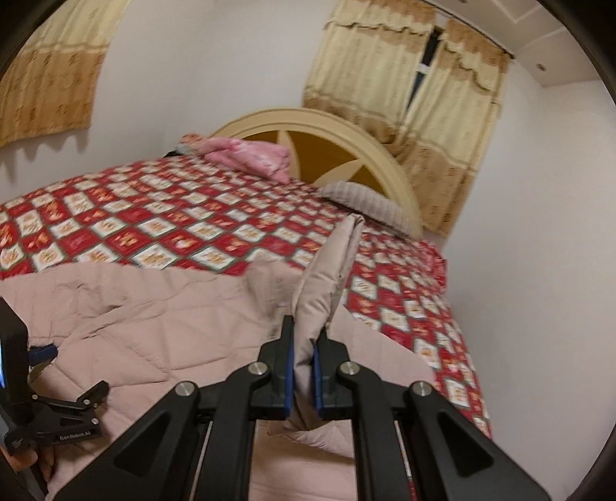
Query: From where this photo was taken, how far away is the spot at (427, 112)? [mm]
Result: 1226 mm
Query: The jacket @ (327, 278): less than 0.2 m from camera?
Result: Yes
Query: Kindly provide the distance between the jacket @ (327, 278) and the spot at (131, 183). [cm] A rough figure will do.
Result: 90 cm
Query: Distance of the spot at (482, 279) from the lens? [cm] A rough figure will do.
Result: 144 cm
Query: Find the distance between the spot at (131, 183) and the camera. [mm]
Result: 671 mm
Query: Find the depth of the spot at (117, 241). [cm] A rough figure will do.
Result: 40 cm
